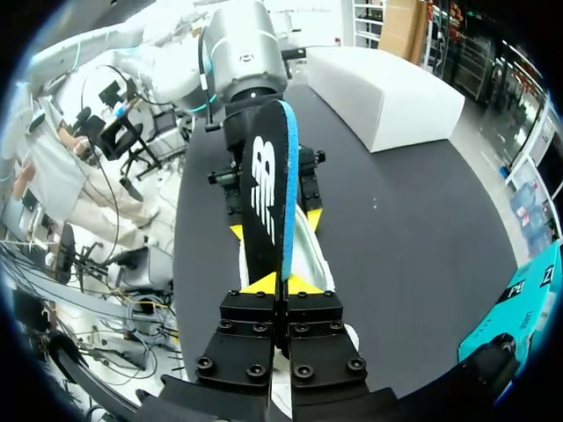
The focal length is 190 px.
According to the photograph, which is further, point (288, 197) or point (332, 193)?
point (332, 193)

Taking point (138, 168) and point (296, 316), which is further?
point (138, 168)

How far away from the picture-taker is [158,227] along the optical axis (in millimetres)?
1242

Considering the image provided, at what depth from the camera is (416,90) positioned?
0.218 metres

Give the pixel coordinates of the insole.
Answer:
[264,192]

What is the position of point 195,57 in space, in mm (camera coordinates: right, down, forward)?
(-124, -214, 182)

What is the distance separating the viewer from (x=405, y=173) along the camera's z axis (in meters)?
0.301

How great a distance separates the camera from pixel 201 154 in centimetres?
40.6

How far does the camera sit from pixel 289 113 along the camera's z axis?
0.097 meters

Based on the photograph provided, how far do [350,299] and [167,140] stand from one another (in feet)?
6.115

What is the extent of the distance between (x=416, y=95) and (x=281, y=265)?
1.160 ft

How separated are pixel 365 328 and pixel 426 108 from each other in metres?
0.401

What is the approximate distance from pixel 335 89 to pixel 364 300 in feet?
1.437

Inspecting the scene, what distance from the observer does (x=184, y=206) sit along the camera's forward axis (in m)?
0.330

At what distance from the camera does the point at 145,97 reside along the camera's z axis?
1.325 metres

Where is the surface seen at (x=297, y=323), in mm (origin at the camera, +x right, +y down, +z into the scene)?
(7, 52, 71)

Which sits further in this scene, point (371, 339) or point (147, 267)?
point (147, 267)

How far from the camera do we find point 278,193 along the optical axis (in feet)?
0.337
